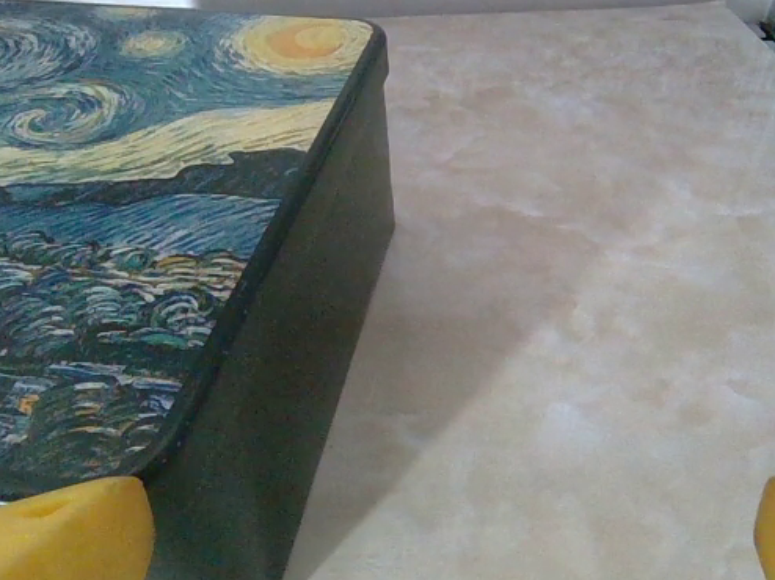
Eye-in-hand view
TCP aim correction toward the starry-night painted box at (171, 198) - Left: 6.5 centimeters, then up: 2.7 centimeters
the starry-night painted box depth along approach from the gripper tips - 6.7 centimeters
